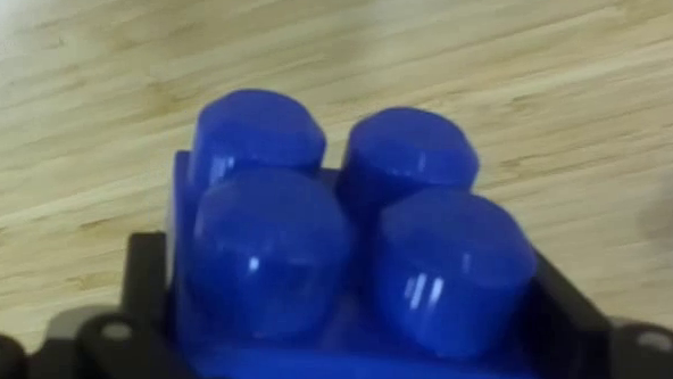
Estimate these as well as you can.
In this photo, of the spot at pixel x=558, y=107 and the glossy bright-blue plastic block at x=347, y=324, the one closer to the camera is the glossy bright-blue plastic block at x=347, y=324.
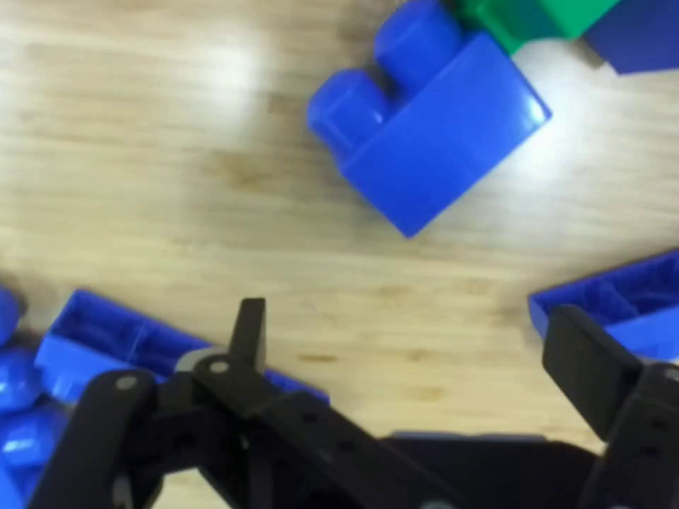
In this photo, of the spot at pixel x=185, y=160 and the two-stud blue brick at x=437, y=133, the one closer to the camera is the two-stud blue brick at x=437, y=133.
